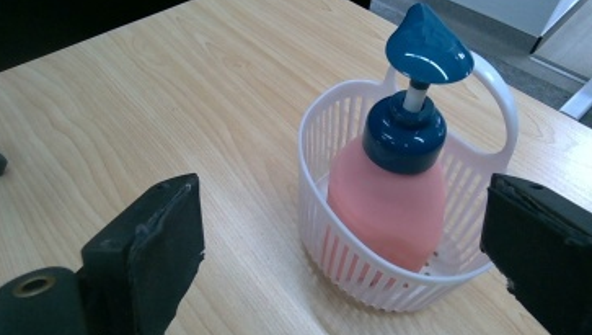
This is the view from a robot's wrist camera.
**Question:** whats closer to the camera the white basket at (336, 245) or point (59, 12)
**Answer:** The white basket at (336, 245).

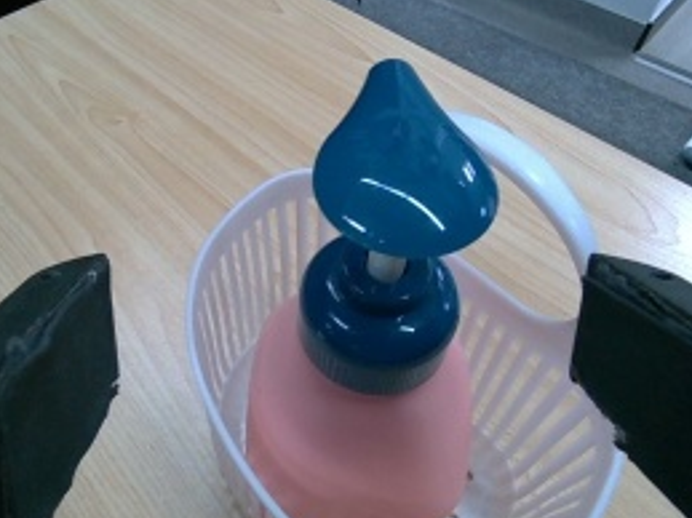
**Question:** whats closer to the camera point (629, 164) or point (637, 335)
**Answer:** Point (637, 335).

